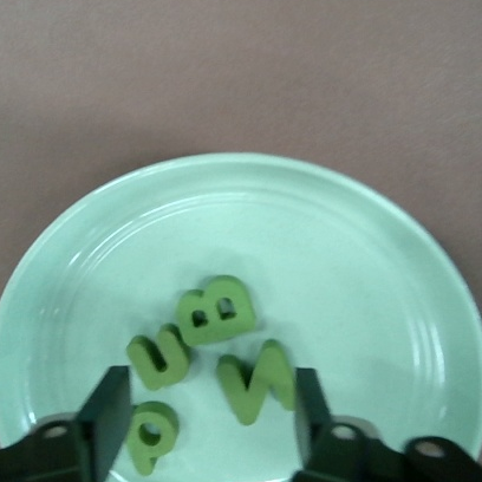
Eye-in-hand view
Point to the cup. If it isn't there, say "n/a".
n/a
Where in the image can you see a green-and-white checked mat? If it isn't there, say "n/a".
n/a
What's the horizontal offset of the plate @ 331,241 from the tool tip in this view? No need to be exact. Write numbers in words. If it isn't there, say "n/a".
Two inches to the right.
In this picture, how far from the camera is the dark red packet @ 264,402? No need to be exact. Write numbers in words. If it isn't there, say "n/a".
n/a
